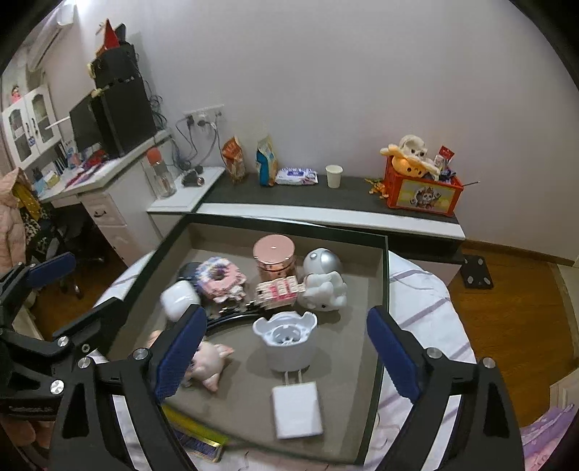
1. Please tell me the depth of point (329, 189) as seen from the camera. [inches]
Point (329, 189) has a depth from the camera of 38.2 inches.
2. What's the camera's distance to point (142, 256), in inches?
The camera is separated from point (142, 256) by 39.8 inches.
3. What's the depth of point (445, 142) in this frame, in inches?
From where the picture was taken, point (445, 142) is about 30.2 inches away.
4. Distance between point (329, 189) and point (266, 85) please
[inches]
Straight-line distance, point (329, 189) to point (266, 85): 22.3 inches.
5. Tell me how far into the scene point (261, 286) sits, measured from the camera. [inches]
From the lens, point (261, 286) is about 8.9 inches away.
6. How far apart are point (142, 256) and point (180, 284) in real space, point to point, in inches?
Point (180, 284) lies at a distance from point (142, 256) of about 39.4 inches.
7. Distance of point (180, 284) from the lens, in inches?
Along the camera's viewing axis, point (180, 284) is 9.3 inches out.
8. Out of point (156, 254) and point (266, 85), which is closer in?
Checking point (156, 254) against point (266, 85), the one with less depth is point (156, 254).
